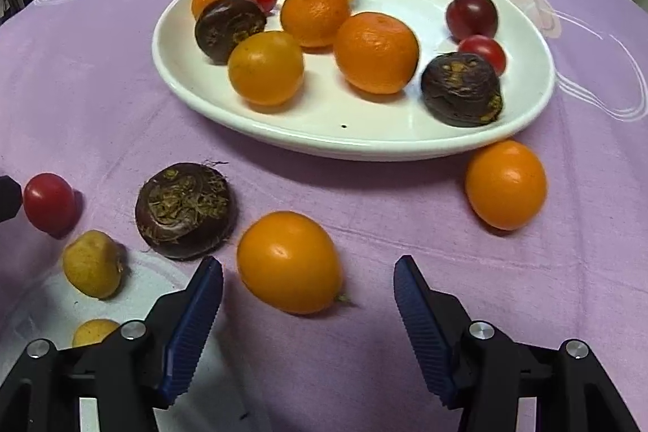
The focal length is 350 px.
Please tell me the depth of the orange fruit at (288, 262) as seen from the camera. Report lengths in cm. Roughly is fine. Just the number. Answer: 11
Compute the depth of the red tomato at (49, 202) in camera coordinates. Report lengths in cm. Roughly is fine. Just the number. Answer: 13
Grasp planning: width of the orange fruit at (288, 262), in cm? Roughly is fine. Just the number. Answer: 4
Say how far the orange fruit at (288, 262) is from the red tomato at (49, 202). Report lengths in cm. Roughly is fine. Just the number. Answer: 12
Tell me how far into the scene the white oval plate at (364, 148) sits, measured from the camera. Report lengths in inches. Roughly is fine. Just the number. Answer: 5
